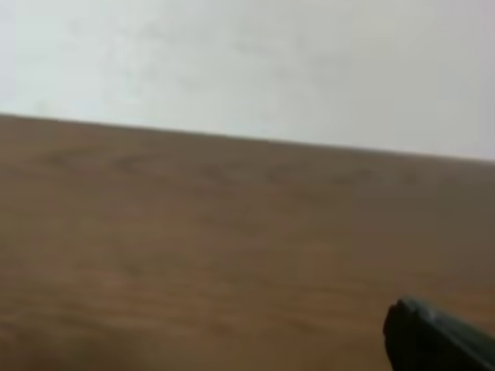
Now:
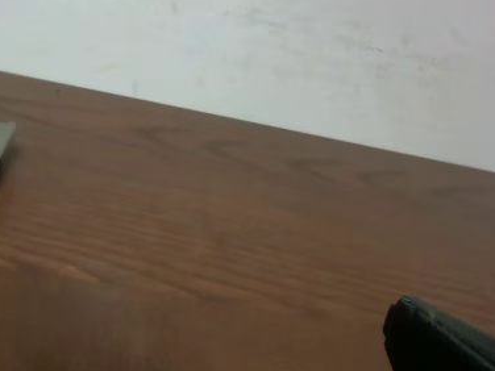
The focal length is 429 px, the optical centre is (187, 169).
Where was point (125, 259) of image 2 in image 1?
[40, 305]
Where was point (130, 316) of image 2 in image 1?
[48, 364]
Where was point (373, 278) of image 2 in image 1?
[271, 280]
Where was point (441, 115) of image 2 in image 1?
[333, 105]
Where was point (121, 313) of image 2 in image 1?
[39, 363]
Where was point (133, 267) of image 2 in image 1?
[48, 312]
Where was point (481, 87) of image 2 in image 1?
[364, 78]
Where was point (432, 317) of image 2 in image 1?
on the gripper
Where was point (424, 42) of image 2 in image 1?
[311, 43]
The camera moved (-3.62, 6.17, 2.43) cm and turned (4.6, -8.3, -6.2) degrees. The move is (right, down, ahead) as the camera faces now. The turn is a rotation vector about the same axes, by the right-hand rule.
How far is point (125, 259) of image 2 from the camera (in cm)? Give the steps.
Same point in image 1: (40, 305)
Lens distortion: small
Corrected for the turn = (40, 305) rotated by (-4.6, 8.3, 6.2) degrees = (88, 324)
Disparity in y = 324 - 259 = 65 px
Pixels from centre = 324 - 169 = 155 px
Depth = (focal length * move down - pixels from centre * move ahead) / disparity = (429 * 6.17 - 155 * 2.43) / 65 = (2646.93 - 376.65) / 65 = 2270.28 / 65 = 34.9 cm
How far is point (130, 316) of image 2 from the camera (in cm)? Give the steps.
Same point in image 1: (48, 364)
Lens distortion: small
Corrected for the turn = (48, 364) rotated by (-4.6, 8.3, 6.2) degrees = (88, 385)
Disparity in y = 385 - 316 = 69 px
Pixels from centre = 385 - 169 = 216 px
Depth = (focal length * move down - pixels from centre * move ahead) / disparity = (429 * 6.17 - 216 * 2.43) / 69 = (2646.93 - 524.88) / 69 = 2122.05 / 69 = 30.8 cm
